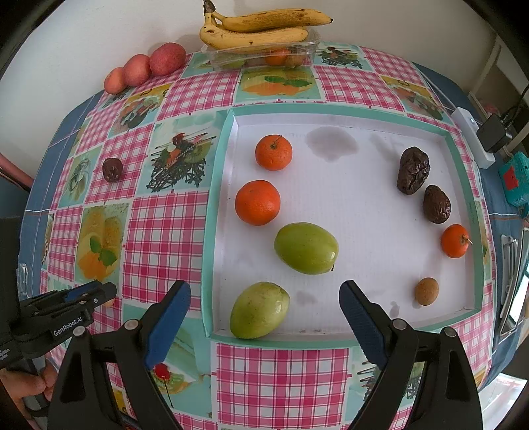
The distance between the camera and the green fruit seen at [304, 245] comes out to 15 cm.
The breadth of the green fruit seen at [304, 245] is about 5 cm.
The distance separating the green fruit seen at [304, 245] and the wrinkled dark date seen at [414, 169] is roughly 14 cm.
